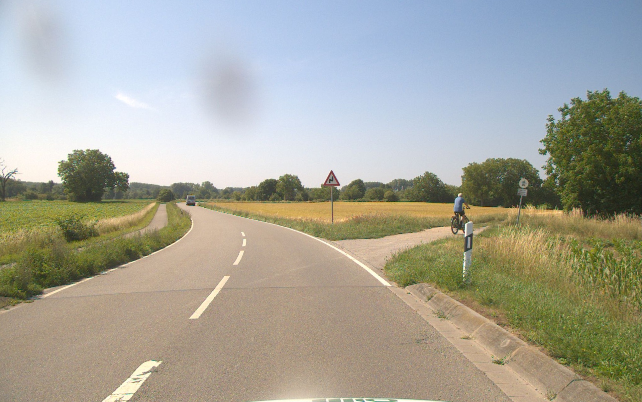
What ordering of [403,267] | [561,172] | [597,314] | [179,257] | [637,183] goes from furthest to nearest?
1. [561,172]
2. [637,183]
3. [179,257]
4. [403,267]
5. [597,314]

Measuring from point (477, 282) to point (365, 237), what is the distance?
1187cm

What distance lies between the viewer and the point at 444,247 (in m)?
14.1

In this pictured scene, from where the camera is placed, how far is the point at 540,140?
4983cm

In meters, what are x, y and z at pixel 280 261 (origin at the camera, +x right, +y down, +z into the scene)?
(-1.17, 1.54, 13.79)

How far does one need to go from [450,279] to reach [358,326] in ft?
8.19

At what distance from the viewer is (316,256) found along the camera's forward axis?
1493 cm

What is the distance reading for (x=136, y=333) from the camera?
6.41 metres

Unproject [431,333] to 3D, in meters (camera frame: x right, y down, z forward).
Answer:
(1.23, 1.52, 6.35)

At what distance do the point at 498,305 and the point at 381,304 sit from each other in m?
1.72

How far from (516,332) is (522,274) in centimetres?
449

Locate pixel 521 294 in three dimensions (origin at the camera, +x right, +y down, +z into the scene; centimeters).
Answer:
(283, 134, 785)

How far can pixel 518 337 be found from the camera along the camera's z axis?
5.56 metres

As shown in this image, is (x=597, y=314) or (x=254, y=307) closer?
(x=597, y=314)

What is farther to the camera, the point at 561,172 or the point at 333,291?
the point at 561,172

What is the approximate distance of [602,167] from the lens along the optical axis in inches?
1734

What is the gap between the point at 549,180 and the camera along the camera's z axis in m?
47.5

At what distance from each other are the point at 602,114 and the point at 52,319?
155 ft

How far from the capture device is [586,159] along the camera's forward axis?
43.3m

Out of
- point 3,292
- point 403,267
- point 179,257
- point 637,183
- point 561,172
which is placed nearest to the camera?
point 3,292

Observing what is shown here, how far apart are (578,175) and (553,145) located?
4748 millimetres

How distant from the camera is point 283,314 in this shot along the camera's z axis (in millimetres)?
7350
